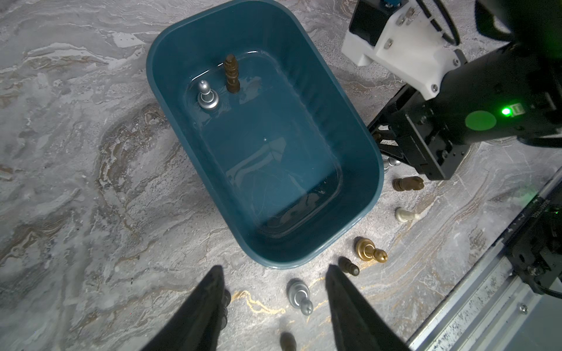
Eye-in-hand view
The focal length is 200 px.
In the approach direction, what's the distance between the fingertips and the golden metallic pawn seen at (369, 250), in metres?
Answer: 0.104 m
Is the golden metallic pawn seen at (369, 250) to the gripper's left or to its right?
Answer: right
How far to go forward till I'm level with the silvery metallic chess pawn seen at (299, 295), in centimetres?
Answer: 6.9 cm
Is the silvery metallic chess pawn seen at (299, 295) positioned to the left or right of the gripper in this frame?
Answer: right
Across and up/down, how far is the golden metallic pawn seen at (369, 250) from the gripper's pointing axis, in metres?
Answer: 0.110 m to the right, then 0.101 m down
